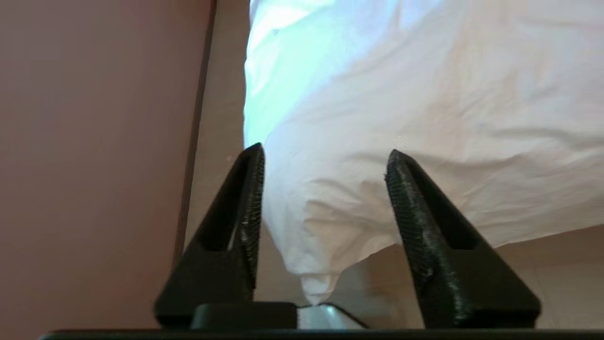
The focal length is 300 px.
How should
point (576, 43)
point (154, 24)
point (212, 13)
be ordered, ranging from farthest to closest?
1. point (212, 13)
2. point (154, 24)
3. point (576, 43)

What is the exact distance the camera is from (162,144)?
1.362 metres

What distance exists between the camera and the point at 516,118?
0.410 meters

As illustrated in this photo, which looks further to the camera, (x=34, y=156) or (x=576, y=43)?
(x=34, y=156)

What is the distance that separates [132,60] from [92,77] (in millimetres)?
247

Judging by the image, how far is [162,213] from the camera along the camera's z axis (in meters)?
1.262

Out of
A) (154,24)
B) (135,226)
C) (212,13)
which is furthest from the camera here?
(212,13)

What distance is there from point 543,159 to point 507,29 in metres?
0.191

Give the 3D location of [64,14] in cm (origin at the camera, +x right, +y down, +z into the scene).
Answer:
(-86.0, -56.4, 108.4)

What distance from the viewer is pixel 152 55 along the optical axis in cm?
144.6

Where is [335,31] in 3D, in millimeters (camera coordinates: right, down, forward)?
(58, -261, 568)

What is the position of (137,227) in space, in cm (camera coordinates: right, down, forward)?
(-62.6, 20.8, 113.5)

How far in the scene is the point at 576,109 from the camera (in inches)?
15.30

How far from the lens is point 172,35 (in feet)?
5.364

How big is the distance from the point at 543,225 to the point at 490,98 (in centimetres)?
23.0

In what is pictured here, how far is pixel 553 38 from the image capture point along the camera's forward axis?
411mm

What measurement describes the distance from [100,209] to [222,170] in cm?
52.7

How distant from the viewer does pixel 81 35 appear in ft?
3.687

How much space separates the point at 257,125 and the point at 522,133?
456 mm

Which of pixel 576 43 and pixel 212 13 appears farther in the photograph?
pixel 212 13

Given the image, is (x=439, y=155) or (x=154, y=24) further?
(x=154, y=24)

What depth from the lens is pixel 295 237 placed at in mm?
562

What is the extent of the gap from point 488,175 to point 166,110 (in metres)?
1.390
